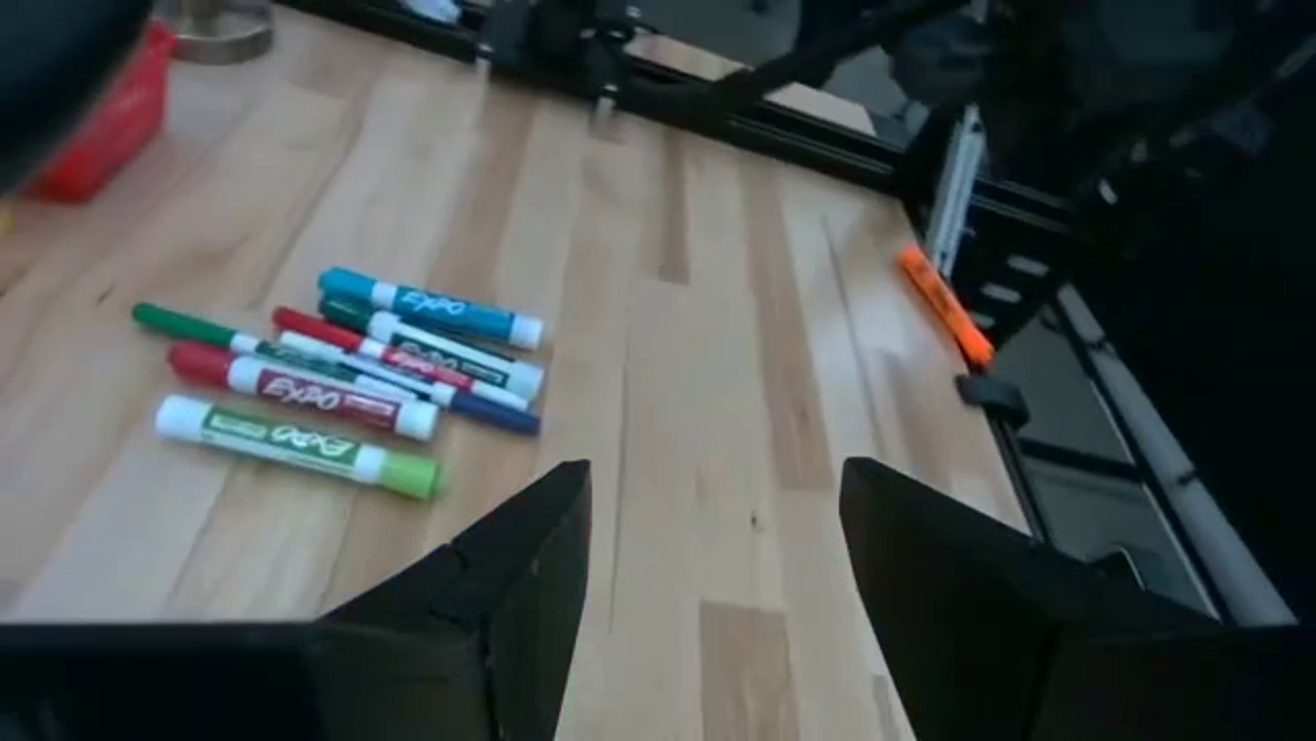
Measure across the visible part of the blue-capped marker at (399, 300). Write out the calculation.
Physical span ≈ 12.1 cm
Edge pixels: (318, 280), (542, 336)
Span in the image = √((542 - 318)² + (336 - 280)²) = 231 px
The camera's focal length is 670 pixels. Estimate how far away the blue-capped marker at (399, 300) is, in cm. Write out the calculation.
Distance from the camera = focal length · physical span / span in the image = 670 · 12.1 / 231 = 35.1 cm
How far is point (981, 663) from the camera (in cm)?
6.9
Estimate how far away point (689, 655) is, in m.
0.305
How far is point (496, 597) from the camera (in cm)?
6.3
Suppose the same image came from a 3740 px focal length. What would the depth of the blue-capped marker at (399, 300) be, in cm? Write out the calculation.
Distance from the camera = focal length · physical span / span in the image = 3740 · 12.1 / 231 = 195.9 cm
